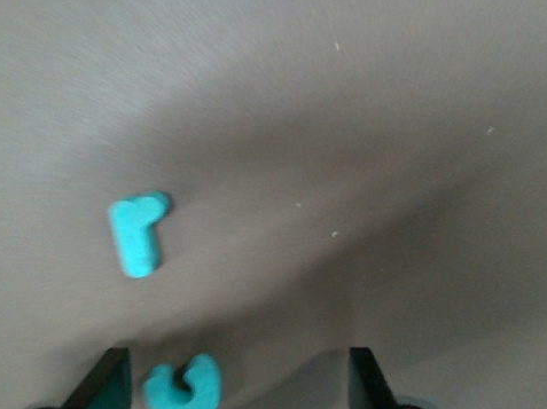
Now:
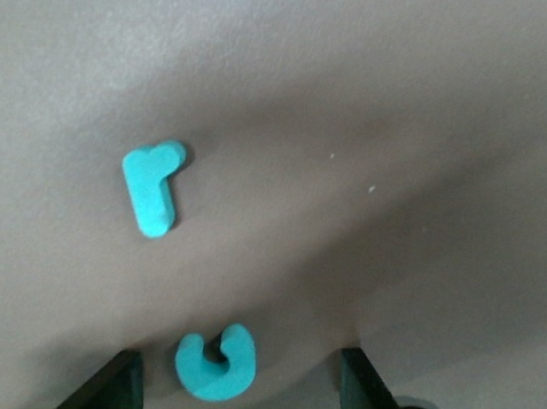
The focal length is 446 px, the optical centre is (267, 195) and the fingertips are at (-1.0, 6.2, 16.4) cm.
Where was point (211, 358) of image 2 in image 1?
[178, 386]
